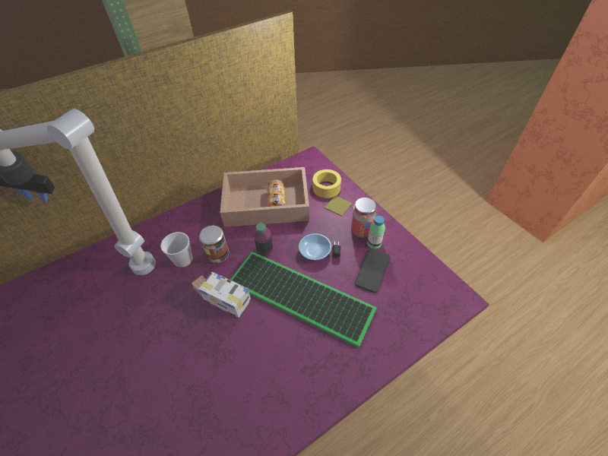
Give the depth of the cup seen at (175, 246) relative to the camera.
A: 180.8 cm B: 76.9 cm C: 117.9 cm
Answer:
C: 117.9 cm
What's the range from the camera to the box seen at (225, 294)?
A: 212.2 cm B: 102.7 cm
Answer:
B: 102.7 cm
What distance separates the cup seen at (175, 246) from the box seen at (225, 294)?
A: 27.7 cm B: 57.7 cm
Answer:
A: 27.7 cm
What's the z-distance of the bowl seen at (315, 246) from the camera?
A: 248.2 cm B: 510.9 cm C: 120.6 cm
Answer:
C: 120.6 cm
